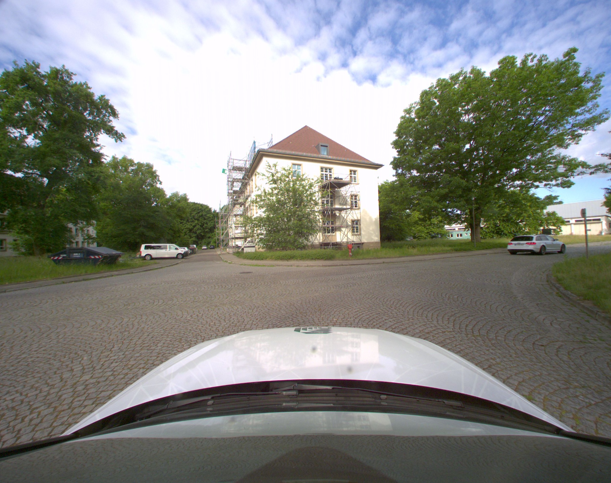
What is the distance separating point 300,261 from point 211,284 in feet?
29.4

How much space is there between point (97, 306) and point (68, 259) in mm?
14142

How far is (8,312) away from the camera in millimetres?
5692

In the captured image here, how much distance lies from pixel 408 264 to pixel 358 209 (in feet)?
67.4

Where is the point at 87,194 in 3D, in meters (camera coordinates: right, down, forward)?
(-27.26, -5.52, 28.07)

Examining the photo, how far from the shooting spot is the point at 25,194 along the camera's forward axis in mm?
25843

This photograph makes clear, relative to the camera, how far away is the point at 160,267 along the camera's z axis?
17825mm

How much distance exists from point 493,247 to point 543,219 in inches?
1168

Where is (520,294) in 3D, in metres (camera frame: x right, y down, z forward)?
(5.49, 1.39, 5.95)

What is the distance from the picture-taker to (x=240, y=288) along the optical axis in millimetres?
7449

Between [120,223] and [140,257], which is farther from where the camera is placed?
[120,223]

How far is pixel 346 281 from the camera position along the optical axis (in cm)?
836

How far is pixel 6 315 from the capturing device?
214 inches

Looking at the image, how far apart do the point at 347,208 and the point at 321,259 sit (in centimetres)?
1270

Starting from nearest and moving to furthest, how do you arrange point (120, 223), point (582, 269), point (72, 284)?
1. point (582, 269)
2. point (72, 284)
3. point (120, 223)

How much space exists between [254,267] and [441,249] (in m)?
16.3

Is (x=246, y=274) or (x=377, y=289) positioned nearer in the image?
(x=377, y=289)

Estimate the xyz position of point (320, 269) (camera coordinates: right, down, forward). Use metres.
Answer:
(0.61, 1.58, 12.63)

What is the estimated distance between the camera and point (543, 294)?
5.96 m

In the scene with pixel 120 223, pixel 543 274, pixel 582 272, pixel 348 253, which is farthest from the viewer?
pixel 120 223

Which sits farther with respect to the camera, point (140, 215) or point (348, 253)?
point (140, 215)

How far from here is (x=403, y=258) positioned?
16.5m

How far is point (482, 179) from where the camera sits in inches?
924
